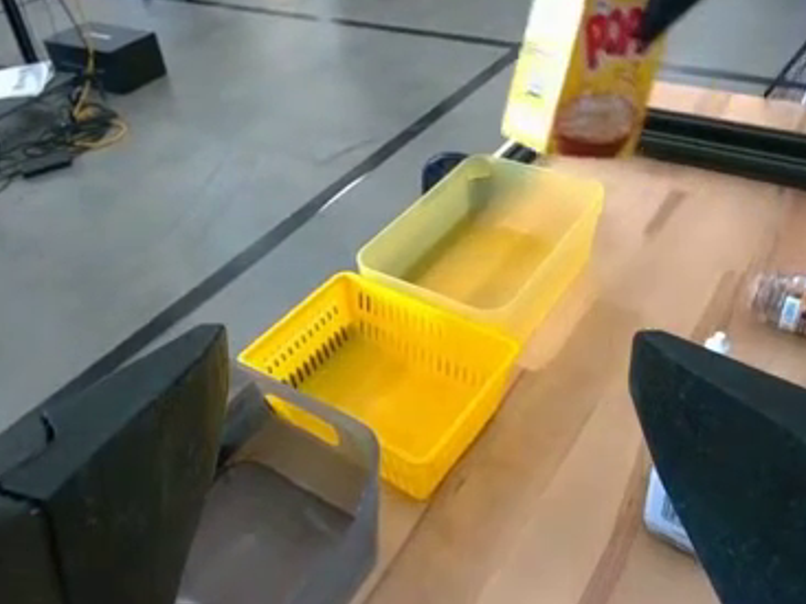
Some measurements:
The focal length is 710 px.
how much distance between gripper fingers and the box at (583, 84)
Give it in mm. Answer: 327 mm
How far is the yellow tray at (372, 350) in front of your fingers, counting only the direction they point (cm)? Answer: 37.5 cm
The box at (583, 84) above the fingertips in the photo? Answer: yes
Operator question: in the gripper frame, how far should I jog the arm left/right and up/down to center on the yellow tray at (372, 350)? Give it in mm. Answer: 7 mm to the left, then 209 mm down
